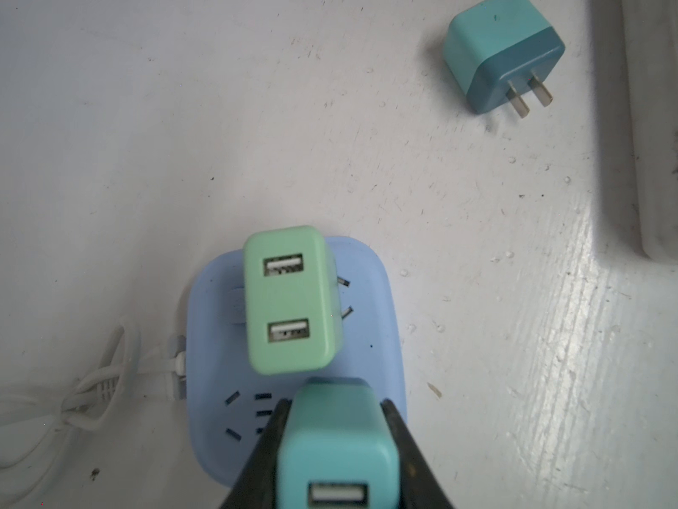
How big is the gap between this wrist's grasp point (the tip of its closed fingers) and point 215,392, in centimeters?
6.3

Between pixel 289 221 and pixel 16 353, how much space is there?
0.631 ft

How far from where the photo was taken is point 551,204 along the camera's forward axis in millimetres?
152

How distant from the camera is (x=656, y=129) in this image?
13.7cm

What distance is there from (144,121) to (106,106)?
0.036 meters

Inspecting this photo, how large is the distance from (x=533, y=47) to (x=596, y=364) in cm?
14.7

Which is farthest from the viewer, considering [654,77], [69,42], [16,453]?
[69,42]

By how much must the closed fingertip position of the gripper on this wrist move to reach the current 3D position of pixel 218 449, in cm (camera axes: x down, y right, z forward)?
(3.0, -5.0, 2.9)

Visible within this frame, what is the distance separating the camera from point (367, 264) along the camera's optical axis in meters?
0.131

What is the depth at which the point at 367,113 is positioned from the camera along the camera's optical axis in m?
0.173

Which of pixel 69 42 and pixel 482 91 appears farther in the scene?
pixel 69 42

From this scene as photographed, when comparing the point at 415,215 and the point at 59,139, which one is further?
the point at 59,139

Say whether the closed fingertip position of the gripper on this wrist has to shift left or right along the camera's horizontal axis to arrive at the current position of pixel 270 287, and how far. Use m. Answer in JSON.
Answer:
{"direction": "left", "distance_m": 0.018}

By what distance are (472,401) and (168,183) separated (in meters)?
0.214

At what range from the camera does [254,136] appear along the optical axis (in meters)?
0.182

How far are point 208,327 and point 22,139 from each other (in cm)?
22.0

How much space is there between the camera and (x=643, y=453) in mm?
132

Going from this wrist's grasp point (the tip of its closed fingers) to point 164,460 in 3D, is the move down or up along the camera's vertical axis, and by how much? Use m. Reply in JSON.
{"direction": "down", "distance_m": 0.057}

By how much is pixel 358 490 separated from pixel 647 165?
7.38 inches

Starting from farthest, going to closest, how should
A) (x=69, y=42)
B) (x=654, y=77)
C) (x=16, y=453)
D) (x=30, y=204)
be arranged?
1. (x=69, y=42)
2. (x=30, y=204)
3. (x=16, y=453)
4. (x=654, y=77)

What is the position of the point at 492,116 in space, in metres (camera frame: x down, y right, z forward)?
(-0.074, 0.087, 0.163)

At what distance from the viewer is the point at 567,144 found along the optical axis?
6.15 inches

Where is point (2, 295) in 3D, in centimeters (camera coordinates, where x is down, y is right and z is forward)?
(2.5, -22.5, 18.8)

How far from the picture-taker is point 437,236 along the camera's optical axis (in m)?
0.157

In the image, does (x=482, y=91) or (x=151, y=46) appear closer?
(x=482, y=91)

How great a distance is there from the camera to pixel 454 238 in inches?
6.13

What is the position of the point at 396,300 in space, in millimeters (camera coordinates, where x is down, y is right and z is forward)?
(23, 31, 154)
